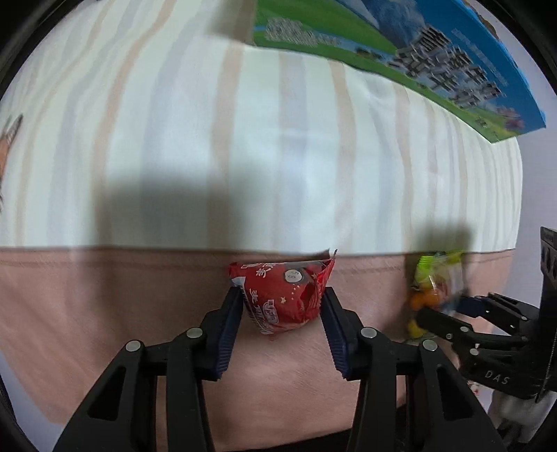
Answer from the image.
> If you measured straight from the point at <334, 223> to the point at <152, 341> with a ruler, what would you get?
Looks like 0.148 m.
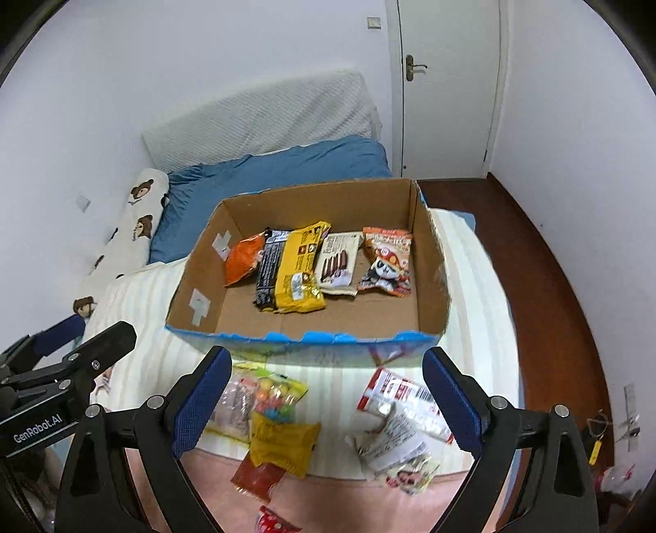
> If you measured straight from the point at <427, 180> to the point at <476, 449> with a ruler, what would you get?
Looks like 1.977 m.
